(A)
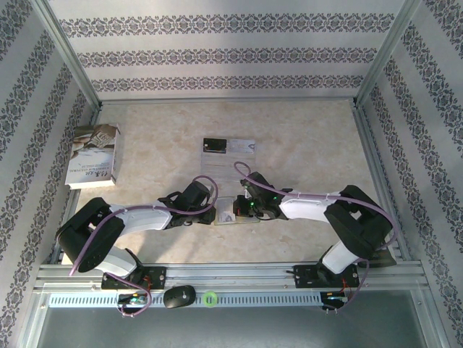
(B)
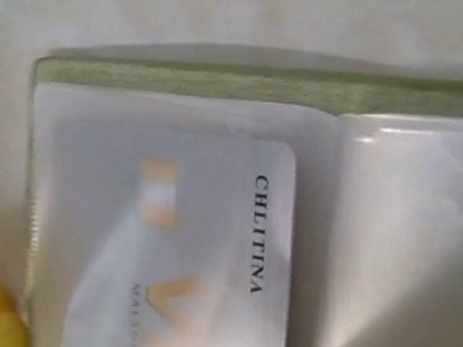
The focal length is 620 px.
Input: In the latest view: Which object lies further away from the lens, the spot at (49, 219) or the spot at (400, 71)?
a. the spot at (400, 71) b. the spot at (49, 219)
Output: b.
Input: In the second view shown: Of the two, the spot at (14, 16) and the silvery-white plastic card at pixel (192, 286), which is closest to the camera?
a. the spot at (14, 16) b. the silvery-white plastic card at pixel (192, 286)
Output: b.
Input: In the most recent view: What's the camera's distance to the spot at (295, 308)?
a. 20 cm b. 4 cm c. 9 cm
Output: c.
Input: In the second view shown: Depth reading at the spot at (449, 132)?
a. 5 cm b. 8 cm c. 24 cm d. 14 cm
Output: b.
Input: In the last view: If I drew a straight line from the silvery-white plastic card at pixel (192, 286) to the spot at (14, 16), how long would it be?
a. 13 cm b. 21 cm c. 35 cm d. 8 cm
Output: d.
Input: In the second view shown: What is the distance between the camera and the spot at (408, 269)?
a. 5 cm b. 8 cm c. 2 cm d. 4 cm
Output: b.
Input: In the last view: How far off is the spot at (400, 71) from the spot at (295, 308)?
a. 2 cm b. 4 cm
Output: b.
